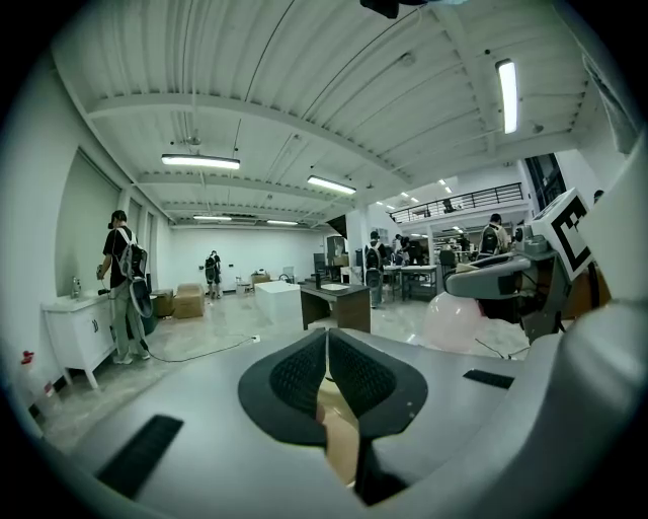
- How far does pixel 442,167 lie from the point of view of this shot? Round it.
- It's 270 cm away.
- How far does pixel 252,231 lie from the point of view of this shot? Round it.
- It's 535 cm away.
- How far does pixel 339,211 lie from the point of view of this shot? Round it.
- It's 526 cm away.
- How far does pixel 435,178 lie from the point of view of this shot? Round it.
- It's 325 cm away.
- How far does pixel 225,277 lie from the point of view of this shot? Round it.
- It's 491 cm away.
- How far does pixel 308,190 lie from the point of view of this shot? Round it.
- It's 397 cm away.
